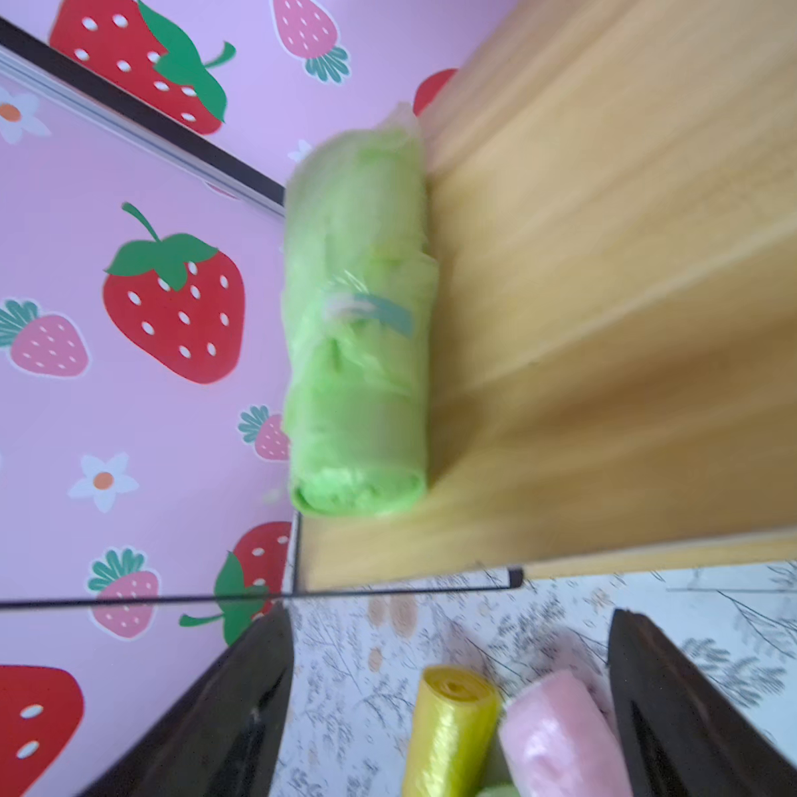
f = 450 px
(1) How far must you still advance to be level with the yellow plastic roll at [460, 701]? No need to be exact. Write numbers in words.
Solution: Eleven centimetres
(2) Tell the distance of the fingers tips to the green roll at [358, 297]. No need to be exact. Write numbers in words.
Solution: Nine centimetres
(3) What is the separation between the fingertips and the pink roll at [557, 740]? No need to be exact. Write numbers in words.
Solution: Nineteen centimetres
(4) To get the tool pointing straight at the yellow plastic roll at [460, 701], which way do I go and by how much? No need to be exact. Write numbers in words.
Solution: Right one centimetre and down twenty-one centimetres
